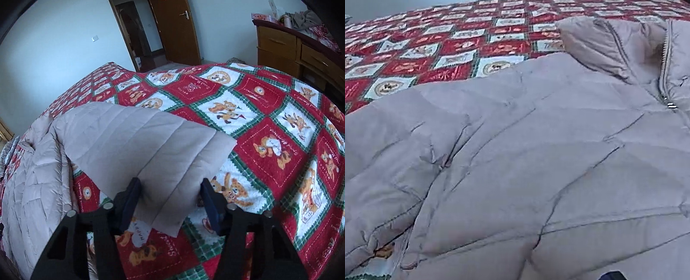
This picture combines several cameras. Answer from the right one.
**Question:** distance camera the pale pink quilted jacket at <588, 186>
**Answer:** Around 199 mm

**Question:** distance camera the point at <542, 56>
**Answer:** Around 458 mm

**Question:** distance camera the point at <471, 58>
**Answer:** Around 574 mm

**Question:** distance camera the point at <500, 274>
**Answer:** Around 152 mm

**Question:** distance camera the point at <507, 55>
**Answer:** Around 562 mm

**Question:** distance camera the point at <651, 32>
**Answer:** Around 470 mm

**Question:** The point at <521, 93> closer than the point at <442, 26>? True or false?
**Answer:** True

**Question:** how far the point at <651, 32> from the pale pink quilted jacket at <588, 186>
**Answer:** Around 380 mm

